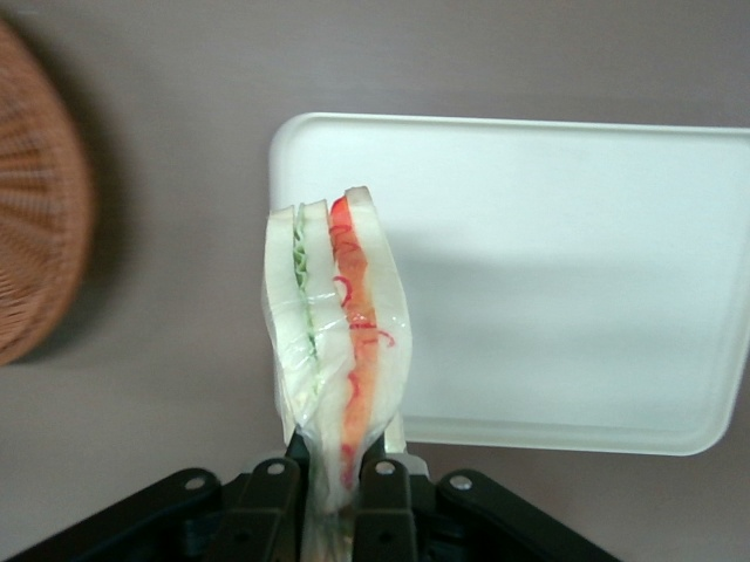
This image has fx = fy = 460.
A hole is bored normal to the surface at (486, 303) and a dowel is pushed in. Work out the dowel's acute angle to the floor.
89°
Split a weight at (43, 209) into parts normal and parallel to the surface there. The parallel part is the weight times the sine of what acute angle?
5°
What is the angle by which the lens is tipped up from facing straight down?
14°
